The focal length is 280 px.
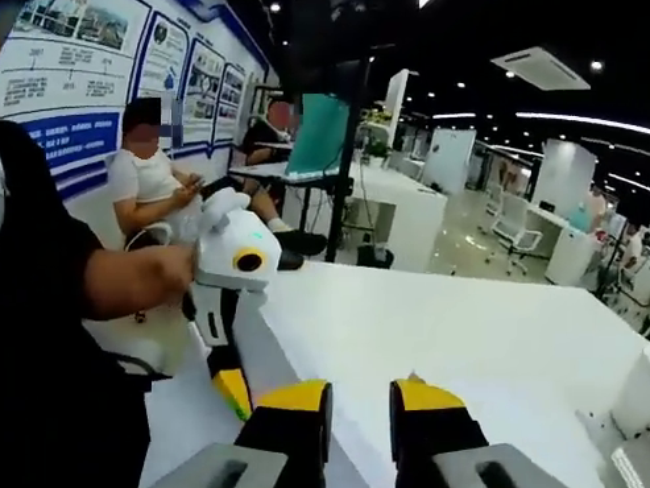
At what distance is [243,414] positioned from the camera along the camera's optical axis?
0.185 m

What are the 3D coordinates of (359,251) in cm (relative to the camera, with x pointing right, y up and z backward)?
(25.0, -5.3, -202.7)

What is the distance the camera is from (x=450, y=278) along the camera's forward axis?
634mm

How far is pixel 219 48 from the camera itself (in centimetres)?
245.1

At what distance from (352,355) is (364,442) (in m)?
0.139

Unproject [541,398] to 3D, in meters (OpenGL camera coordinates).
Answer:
(0.319, -0.235, -0.274)

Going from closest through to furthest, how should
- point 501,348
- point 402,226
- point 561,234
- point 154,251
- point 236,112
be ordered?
1. point 154,251
2. point 501,348
3. point 402,226
4. point 561,234
5. point 236,112

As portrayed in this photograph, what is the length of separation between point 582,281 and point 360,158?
3.512m

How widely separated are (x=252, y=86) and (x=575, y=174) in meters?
6.384

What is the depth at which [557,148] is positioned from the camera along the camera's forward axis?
156.21 inches

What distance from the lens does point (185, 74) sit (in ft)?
6.486

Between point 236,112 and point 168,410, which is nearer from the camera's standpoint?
point 168,410

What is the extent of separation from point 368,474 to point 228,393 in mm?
155

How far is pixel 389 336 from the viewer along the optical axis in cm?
41.0

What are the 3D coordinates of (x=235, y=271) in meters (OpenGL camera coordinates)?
(-0.081, -0.024, -0.241)

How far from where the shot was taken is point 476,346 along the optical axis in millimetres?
398

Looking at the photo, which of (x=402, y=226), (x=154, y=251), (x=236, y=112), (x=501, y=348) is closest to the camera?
(x=154, y=251)

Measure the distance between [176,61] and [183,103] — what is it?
48.1 cm

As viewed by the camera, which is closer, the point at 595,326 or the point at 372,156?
the point at 595,326

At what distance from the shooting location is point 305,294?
1.618 ft

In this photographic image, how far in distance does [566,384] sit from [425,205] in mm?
1779

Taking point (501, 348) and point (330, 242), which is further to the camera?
point (330, 242)

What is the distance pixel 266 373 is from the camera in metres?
0.188
